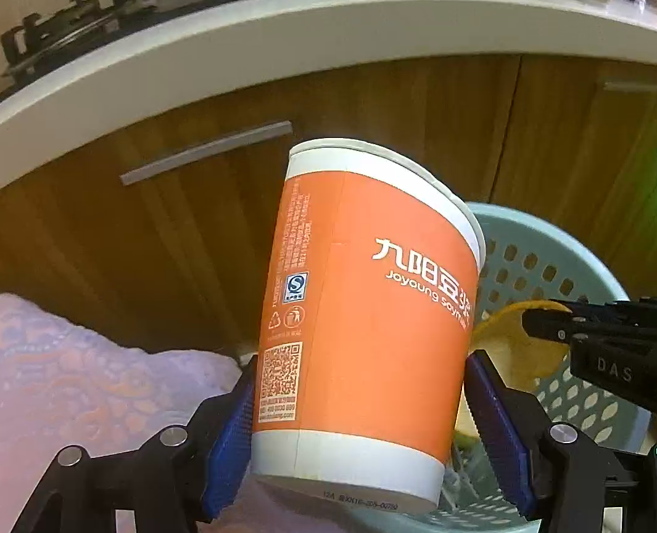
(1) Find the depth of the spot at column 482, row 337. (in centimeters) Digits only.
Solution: 22.5
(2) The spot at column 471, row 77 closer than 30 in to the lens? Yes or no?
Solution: yes
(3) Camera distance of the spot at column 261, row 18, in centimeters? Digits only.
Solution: 20.8
